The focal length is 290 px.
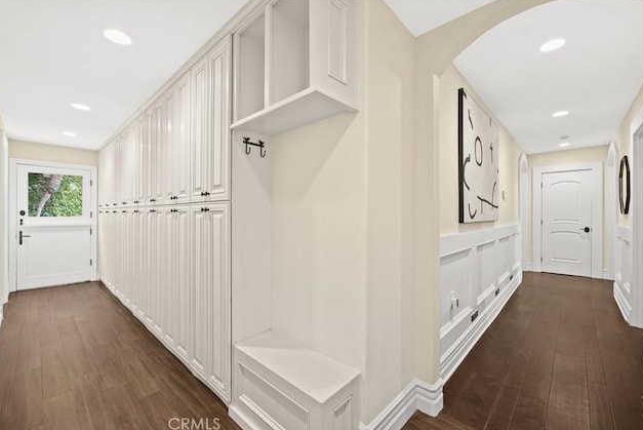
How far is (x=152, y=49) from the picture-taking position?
2.09m

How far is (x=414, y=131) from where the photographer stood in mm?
1878

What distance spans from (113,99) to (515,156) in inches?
223

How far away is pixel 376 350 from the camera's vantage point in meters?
1.53

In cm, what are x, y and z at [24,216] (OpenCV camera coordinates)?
(-460, 2, 448)

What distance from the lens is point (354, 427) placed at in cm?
146

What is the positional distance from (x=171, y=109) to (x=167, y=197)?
74 cm

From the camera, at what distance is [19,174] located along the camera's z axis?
14.6 feet

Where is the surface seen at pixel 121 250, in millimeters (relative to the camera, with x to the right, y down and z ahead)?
(-2498, 448, 3629)

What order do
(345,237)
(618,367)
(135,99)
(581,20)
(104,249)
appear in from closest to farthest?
(345,237), (581,20), (618,367), (135,99), (104,249)

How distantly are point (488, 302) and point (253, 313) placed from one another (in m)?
2.60

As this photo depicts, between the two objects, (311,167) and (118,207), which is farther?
(118,207)

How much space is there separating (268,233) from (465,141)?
1.85 metres

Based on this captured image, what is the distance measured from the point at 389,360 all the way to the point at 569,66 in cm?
282

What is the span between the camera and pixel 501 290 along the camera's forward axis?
12.2 feet

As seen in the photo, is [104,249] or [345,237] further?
[104,249]

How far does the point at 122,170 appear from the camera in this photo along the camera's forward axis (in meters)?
3.66

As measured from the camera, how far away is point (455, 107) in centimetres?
243

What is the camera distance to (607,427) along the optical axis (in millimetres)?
1676

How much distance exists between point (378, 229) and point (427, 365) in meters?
0.99

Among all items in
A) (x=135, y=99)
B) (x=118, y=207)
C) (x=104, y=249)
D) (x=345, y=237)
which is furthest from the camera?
(x=104, y=249)

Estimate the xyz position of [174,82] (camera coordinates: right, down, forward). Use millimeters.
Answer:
(-1231, -1110, 2435)
